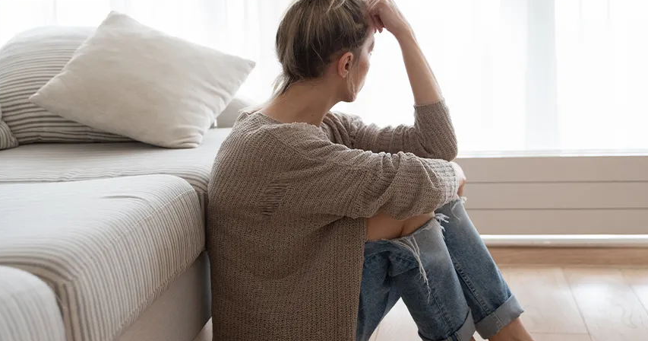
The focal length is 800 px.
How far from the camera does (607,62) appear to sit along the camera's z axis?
2.54 metres

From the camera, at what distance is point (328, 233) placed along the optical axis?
53.8 inches

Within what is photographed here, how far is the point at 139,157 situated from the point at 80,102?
26cm

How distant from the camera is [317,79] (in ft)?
4.69

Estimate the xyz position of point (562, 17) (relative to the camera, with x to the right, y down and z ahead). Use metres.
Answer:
(0.75, -0.48, 2.54)

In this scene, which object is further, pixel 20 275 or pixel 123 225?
pixel 123 225

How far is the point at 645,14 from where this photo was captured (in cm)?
250

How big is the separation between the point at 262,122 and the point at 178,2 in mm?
1417

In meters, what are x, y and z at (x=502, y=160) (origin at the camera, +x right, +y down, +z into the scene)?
(0.53, -0.03, 2.41)

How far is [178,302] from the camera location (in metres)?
1.41

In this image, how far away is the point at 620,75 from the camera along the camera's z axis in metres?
2.54

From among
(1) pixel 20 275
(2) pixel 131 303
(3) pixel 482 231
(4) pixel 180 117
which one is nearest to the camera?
(1) pixel 20 275

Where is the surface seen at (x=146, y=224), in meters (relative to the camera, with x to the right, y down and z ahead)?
(-0.27, 0.08, 1.21)

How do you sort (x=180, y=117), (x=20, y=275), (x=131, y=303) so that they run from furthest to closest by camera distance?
(x=180, y=117)
(x=131, y=303)
(x=20, y=275)

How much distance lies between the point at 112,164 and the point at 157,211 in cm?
43

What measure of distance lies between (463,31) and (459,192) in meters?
0.95

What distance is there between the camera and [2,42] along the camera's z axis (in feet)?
9.08

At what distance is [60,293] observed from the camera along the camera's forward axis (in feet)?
3.05

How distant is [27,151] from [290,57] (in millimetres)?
786

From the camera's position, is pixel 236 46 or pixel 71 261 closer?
pixel 71 261

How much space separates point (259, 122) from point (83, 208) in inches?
14.1

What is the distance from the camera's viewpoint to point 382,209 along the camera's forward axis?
1337 mm

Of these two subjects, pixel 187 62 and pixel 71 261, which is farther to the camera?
pixel 187 62
